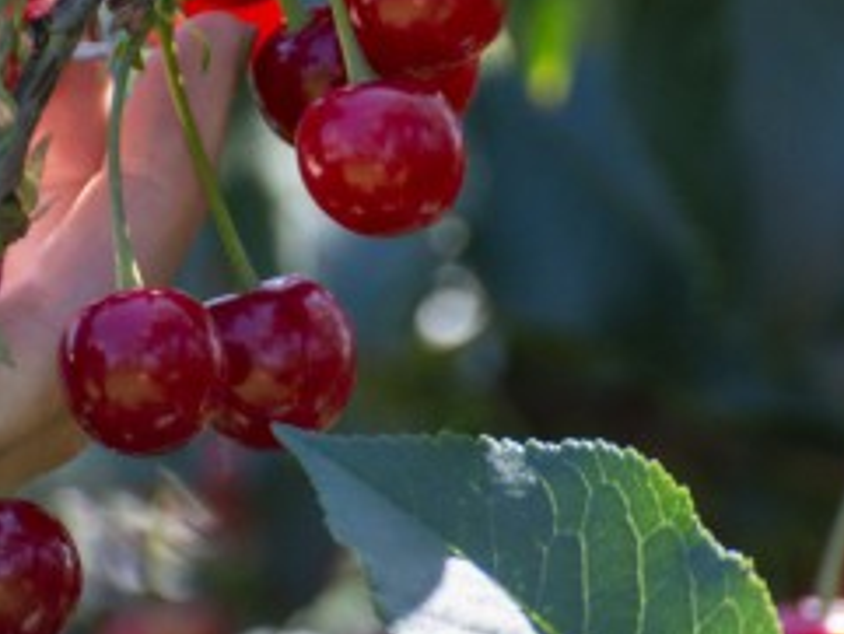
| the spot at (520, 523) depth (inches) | 22.5 |
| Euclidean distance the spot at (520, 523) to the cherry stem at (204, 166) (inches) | 3.0 |
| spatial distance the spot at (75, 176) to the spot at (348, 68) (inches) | 2.9 |
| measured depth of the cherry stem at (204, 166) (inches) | 24.5 |
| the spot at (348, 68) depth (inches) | 23.7 |
